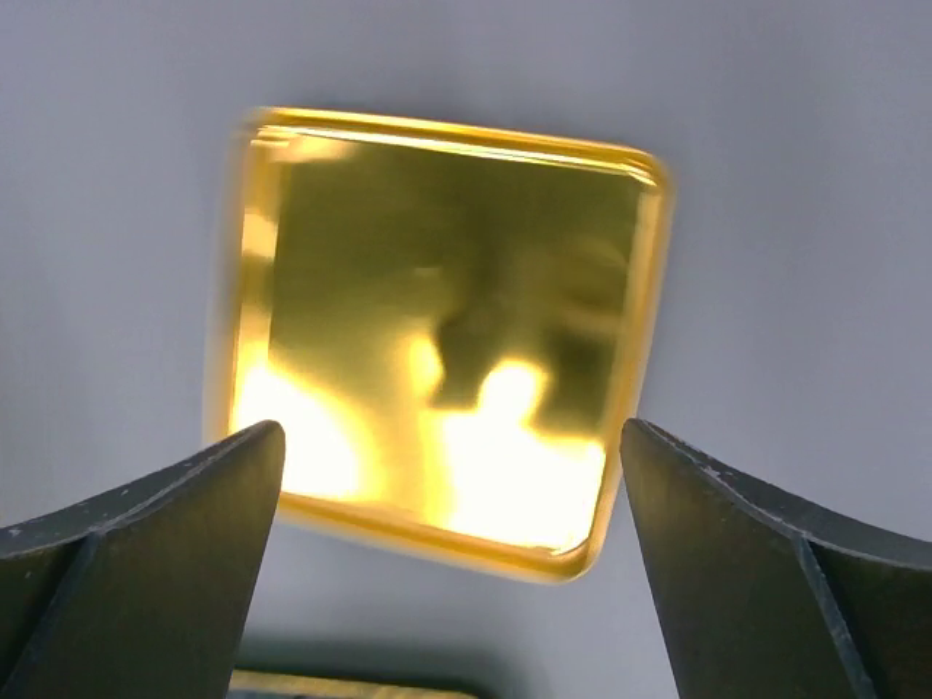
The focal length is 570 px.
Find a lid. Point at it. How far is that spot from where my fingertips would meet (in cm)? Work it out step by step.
Where the fingertips would meet: pixel (451, 432), depth ≈ 14.9 cm
Lid: pixel (439, 291), depth ≈ 23.7 cm
Forward = object depth − fingertip depth = 23.7 − 14.9 = 8.8 cm
Right of the fingertips ≈ -0.7 cm
Down from the fingertips ≈ -4.6 cm
Distance = √(forward² + right² + down²) = √(8.8² + (-0.7)² + (-4.6)²) = 10.0 cm
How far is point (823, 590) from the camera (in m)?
0.07
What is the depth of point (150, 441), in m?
0.28
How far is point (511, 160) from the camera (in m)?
0.22
